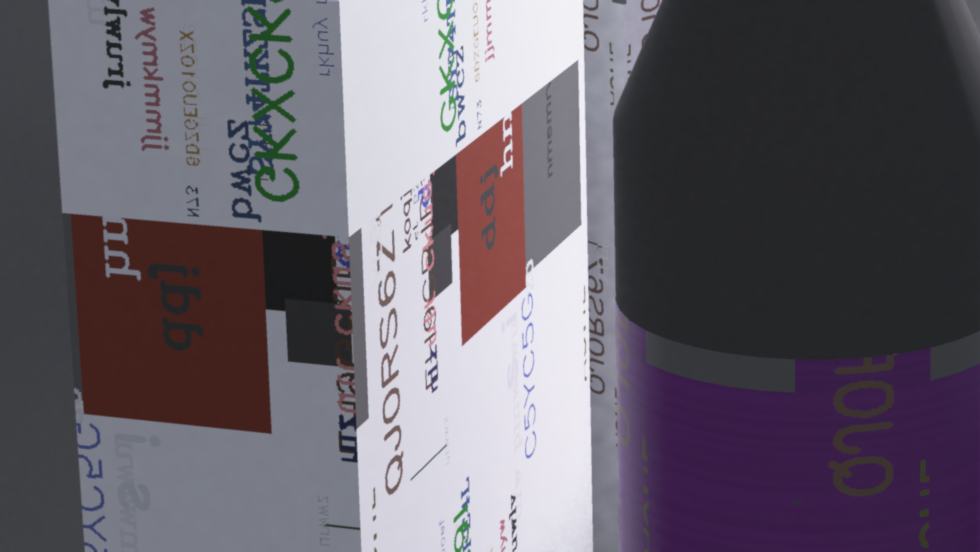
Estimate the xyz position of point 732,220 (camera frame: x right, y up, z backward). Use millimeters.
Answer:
(44, 10, -643)

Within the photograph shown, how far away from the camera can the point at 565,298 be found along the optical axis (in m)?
0.827

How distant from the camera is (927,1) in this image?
0.646m

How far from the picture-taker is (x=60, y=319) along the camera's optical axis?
45.29 inches

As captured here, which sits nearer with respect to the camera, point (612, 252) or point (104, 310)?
point (104, 310)

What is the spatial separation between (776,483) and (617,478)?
0.223 meters

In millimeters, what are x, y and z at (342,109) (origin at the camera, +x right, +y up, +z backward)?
(-29, 32, -687)

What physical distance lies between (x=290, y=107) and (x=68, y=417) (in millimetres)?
389

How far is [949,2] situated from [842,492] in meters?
0.093

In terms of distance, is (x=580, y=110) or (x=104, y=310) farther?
(x=580, y=110)

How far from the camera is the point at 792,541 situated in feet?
2.160

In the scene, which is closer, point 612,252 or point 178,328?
point 178,328

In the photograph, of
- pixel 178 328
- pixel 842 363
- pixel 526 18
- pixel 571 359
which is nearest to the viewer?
pixel 842 363

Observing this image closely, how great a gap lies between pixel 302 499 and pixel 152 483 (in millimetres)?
33

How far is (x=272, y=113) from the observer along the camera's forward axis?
69.2 centimetres

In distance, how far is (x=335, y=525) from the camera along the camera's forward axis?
71.6 centimetres

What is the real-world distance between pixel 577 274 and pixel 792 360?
0.192m

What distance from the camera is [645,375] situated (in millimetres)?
668

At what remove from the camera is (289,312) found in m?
0.705

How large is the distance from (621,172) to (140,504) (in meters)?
0.134

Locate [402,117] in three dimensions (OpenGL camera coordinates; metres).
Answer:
(-0.018, 0.032, -0.717)

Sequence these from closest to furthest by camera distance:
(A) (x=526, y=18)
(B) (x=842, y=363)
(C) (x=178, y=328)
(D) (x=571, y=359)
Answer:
(B) (x=842, y=363) → (C) (x=178, y=328) → (A) (x=526, y=18) → (D) (x=571, y=359)

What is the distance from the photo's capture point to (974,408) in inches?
26.11
